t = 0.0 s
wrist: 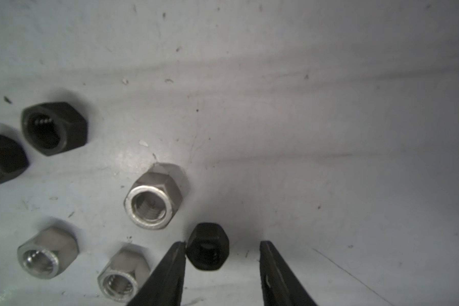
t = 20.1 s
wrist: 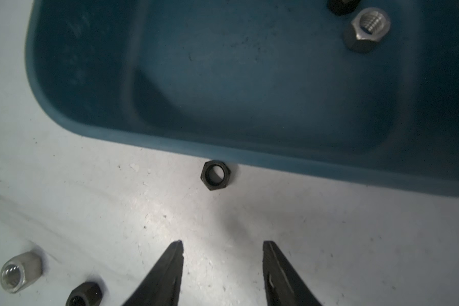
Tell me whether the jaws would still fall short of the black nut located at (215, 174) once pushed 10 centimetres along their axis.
no
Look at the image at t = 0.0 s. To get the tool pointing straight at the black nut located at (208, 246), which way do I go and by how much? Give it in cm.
left 0.8 centimetres and up 0.7 centimetres
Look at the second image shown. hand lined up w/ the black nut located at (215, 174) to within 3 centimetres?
yes
